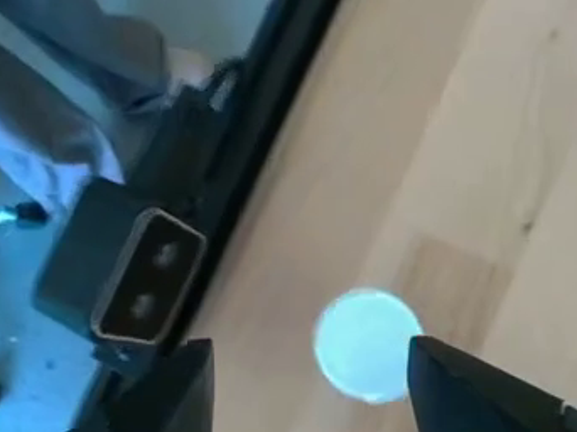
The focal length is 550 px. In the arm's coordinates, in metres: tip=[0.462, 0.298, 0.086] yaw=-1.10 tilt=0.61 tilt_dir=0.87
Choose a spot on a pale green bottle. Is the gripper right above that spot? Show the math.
Pale green bottle: at (368, 345)
Going straight down, the gripper lands at: (335, 368)
Offset right in the picture ≈ 0.009 m
Offset up in the picture ≈ 0.006 m
Picture right, in the arm's axes = (cos(yaw), sin(yaw)) = (cos(-1.10), sin(-1.10)) = (0.454, -0.891)
Picture up, in the arm's axes = (-sin(yaw), cos(yaw)) = (0.891, 0.454)
Move = offset right × picture right + offset up × picture up = 0.009 × (0.454, -0.891) + 0.006 × (0.891, 0.454) = (0.009, -0.005) m
Target = tip + move = (0.462, 0.298) + (0.009, -0.005) = (0.471, 0.293) m
Distance to move = √(0.009² + (-0.005)²) = 0.010 m
Lined up (within 0.02 m)? 0.010 < 0.02, so yes
